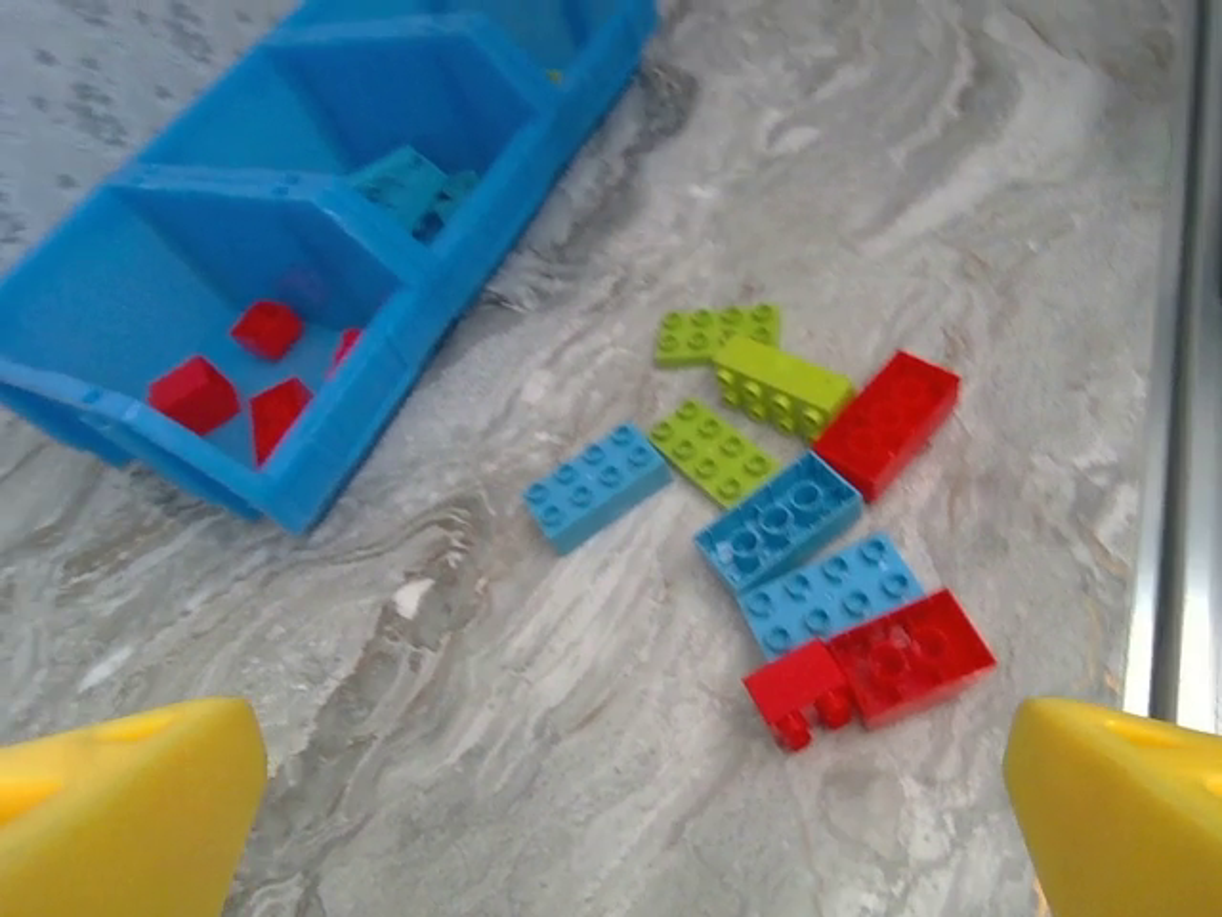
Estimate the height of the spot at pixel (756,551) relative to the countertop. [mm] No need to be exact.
19 millimetres
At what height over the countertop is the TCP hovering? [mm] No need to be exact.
201 millimetres
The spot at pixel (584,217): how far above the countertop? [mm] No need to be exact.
0 millimetres
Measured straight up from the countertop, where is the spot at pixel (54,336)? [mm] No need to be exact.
75 millimetres
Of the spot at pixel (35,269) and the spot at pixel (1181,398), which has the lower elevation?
the spot at pixel (1181,398)
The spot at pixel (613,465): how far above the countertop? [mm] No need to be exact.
22 millimetres
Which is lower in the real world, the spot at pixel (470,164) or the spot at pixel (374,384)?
the spot at pixel (470,164)
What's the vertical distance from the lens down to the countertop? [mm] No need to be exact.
294 millimetres
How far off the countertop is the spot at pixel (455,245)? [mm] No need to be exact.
53 millimetres
